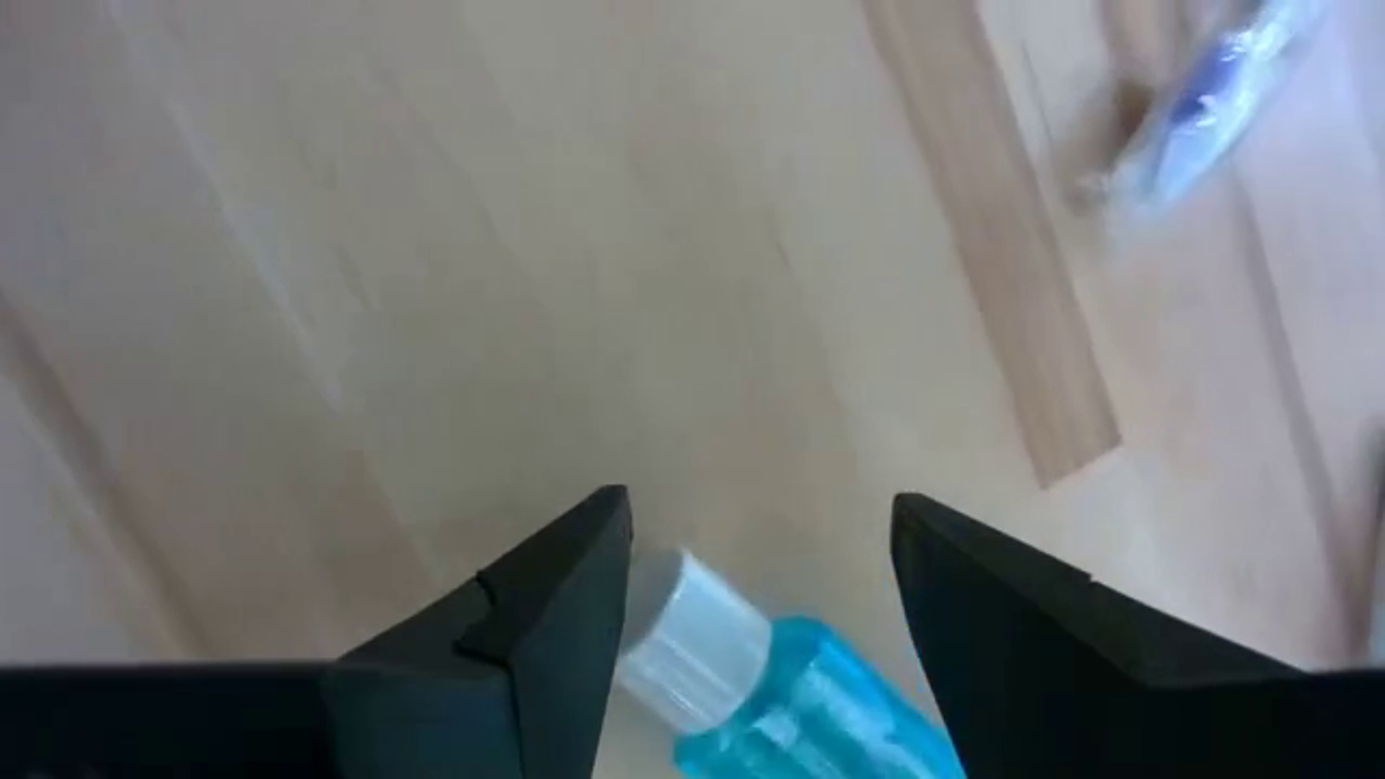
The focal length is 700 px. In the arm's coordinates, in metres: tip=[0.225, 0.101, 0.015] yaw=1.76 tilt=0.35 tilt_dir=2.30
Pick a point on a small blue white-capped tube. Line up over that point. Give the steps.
Small blue white-capped tube: at (812, 691)
Where the gripper would land: (727, 488)
Gap right in the picture ≈ 0.008 m
Gap up in the picture ≈ -0.029 m
Picture right, in the arm's axes = (cos(yaw), sin(yaw)) = (cos(1.76), sin(1.76)) = (-0.188, 0.982)
Picture up, in the arm's axes = (-sin(yaw), cos(yaw)) = (-0.982, -0.188)
Move = gap right × picture right + gap up × picture up = 0.008 × (-0.188, 0.982) + (-0.029) × (-0.982, -0.188) = (0.027, 0.013) m
New position = tip + move = (0.225, 0.101) + (0.027, 0.013) = (0.252, 0.114) m
Distance to move = √(0.027² + 0.013²) = 0.030 m
Lined up before moving (within 0.02 m)? 0.030 ≥ 0.02, so no
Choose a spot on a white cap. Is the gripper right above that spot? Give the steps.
White cap: at (697, 617)
Where the gripper would land: (727, 488)
Gap right in the picture ≈ -0.009 m
Gap up in the picture ≈ -0.018 m
Picture right, in the arm's axes = (cos(yaw), sin(yaw)) = (cos(1.76), sin(1.76)) = (-0.188, 0.982)
Picture up, in the arm's axes = (-sin(yaw), cos(yaw)) = (-0.982, -0.188)
Move = gap right × picture right + gap up × picture up = -0.009 × (-0.188, 0.982) + (-0.018) × (-0.982, -0.188) = (0.019, -0.005) m
New position = tip + move = (0.225, 0.101) + (0.019, -0.005) = (0.244, 0.096) m
Distance to move = √(0.019² + (-0.005)²) = 0.01965 m
Lined up (within 0.02 m)? 0.01965 < 0.02, so yes
